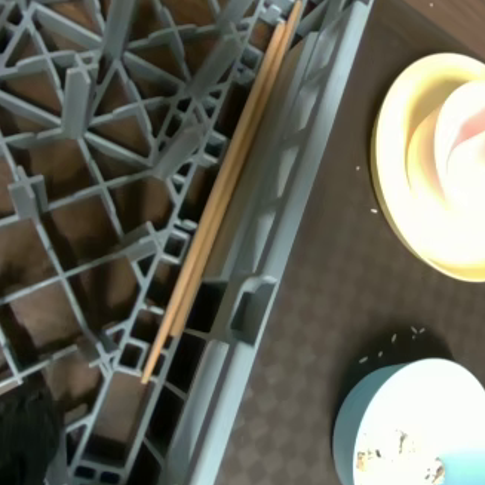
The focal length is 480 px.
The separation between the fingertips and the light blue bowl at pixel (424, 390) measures 0.278 m.
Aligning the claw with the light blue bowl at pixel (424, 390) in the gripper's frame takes 0.102 m to the right and 0.174 m down.
